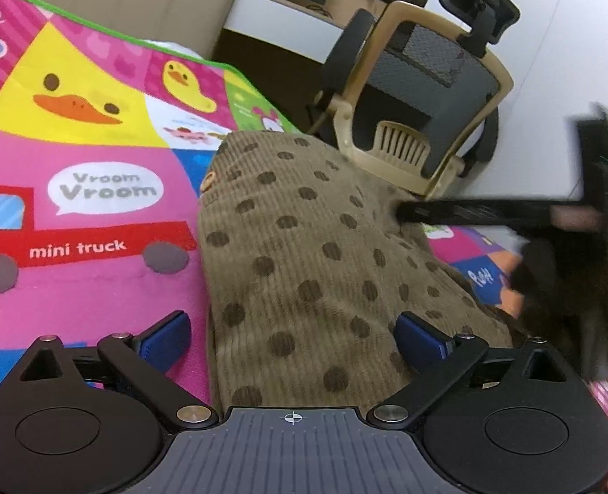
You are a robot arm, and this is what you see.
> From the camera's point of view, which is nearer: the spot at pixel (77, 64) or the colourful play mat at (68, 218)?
the colourful play mat at (68, 218)
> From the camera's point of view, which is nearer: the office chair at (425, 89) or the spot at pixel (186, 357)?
the spot at pixel (186, 357)
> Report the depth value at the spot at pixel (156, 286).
16.5 centimeters
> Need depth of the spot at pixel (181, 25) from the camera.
86.0 centimeters
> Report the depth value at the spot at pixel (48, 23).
24.9 centimeters
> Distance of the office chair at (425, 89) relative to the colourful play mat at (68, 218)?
93.6 centimeters
